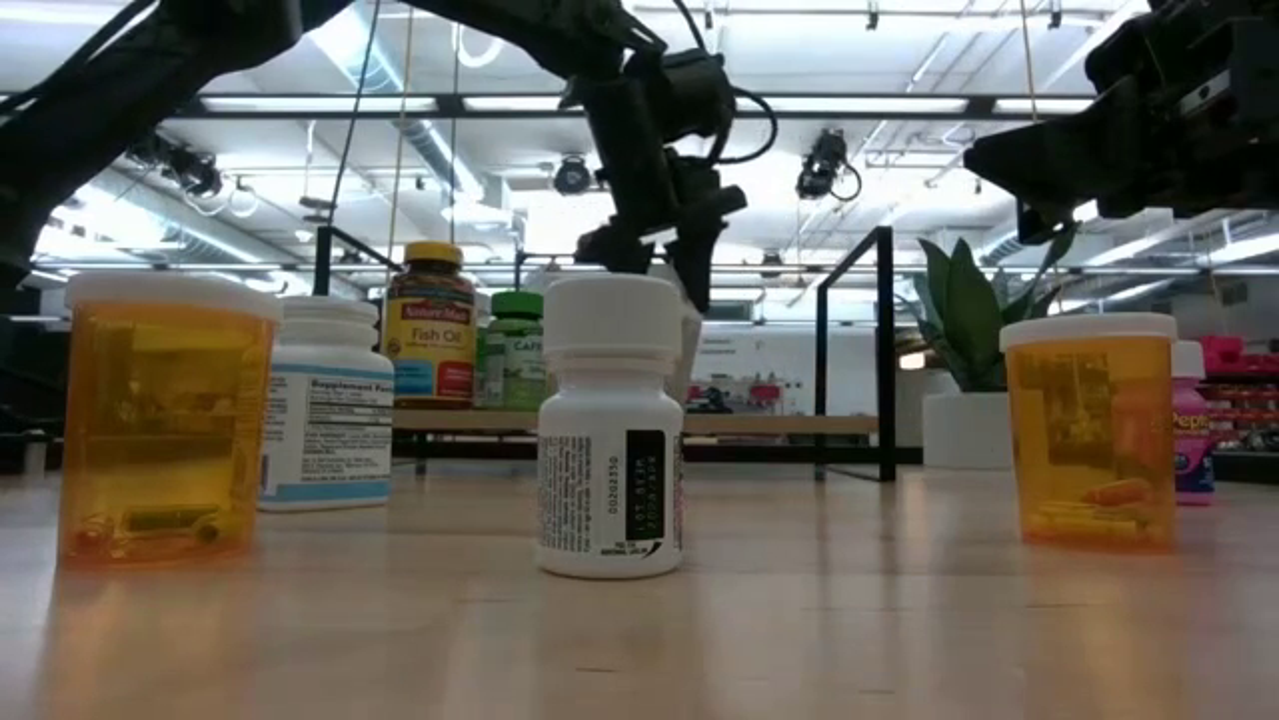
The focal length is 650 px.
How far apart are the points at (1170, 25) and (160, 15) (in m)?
0.612
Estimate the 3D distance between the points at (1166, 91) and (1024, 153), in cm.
7.9
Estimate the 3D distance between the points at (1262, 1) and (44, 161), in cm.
72.6
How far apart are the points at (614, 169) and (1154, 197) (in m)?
0.374
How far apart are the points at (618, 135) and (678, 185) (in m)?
0.069
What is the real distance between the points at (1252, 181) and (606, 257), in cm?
45.5
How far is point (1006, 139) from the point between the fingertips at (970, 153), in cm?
2.0
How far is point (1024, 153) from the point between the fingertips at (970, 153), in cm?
2.8
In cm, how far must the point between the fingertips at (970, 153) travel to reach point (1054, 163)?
4.4
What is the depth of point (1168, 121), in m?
0.336
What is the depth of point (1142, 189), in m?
0.374
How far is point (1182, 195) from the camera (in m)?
0.370
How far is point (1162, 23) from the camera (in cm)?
36.6
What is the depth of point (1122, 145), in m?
0.348
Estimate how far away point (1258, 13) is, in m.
0.376
